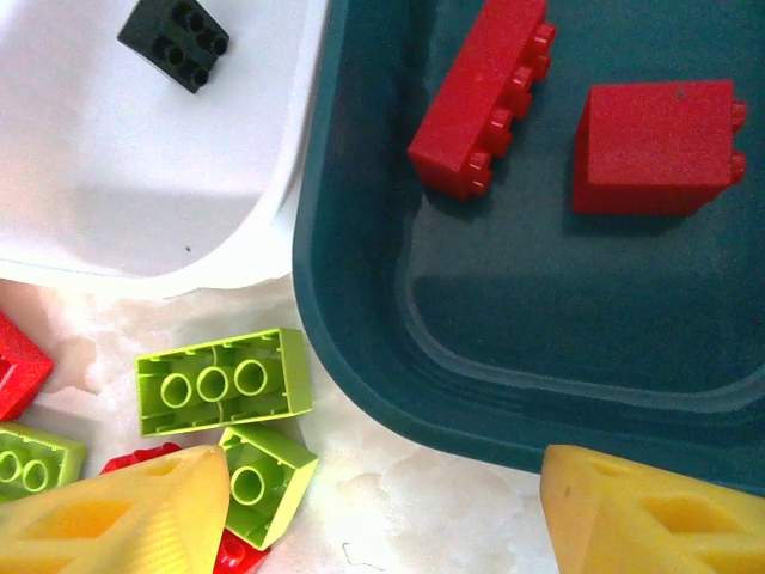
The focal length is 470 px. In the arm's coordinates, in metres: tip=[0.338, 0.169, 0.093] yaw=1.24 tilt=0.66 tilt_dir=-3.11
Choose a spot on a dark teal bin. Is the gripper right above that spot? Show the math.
Dark teal bin: pixel (359, 359)
Where the gripper would land: (405, 454)
Gap right in the picture ≈ -0.014 m
Gap up in the picture ≈ 0.023 m
Picture right, in the arm's axes = (cos(yaw), sin(yaw)) = (cos(1.24), sin(1.24)) = (0.325, 0.946)
Picture up, in the arm's axes = (-sin(yaw), cos(yaw)) = (-0.946, 0.325)
Move = gap right × picture right + gap up × picture up = -0.014 × (0.325, 0.946) + 0.023 × (-0.946, 0.325) = (-0.026, -0.006) m
Target = tip + move = (0.338, 0.169) + (-0.026, -0.006) = (0.312, 0.163) m
Length of the move = √((-0.026)² + (-0.006)²) = 0.027 m
Lined up (within 0.02 m)? 0.027 ≥ 0.02, so no
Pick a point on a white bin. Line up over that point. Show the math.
White bin: pixel (118, 178)
Where the gripper would land: (405, 454)
Gap right in the picture ≈ -0.149 m
Gap up in the picture ≈ 0.108 m
Picture right, in the arm's axes = (cos(yaw), sin(yaw)) = (cos(1.24), sin(1.24)) = (0.325, 0.946)
Picture up, in the arm's axes = (-sin(yaw), cos(yaw)) = (-0.946, 0.325)
Move = gap right × picture right + gap up × picture up = -0.149 × (0.325, 0.946) + 0.108 × (-0.946, 0.325) = (-0.151, -0.106) m
Target = tip + move = (0.338, 0.169) + (-0.151, -0.106) = (0.187, 0.063) m
Length of the move = √((-0.151)² + (-0.106)²) = 0.184 m
Lined up before the move (within 0.02 m)? 0.184 ≥ 0.02, so no
